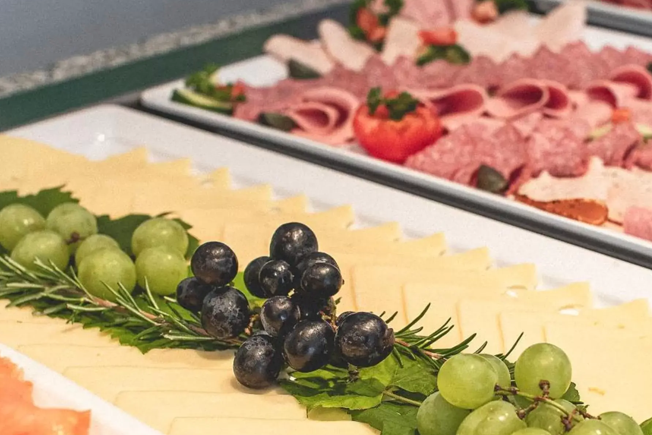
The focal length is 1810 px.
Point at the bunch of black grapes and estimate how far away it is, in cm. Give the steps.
Position in the image: (284, 309)
Opposite edges: (191, 272), (389, 350)
Size in pixels = sqrt((389 - 191)^2 + (350 - 272)^2) = 213 px
True size: about 7.6 cm
Distance from the camera = focal length * true size / size in pixels = 1810 * 7.6 / 213 = 64.6 cm
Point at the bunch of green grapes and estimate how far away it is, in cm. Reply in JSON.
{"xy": [526, 424], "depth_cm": 58.8}
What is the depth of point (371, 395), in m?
0.629
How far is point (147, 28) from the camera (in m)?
1.137
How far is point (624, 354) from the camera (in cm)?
65.4
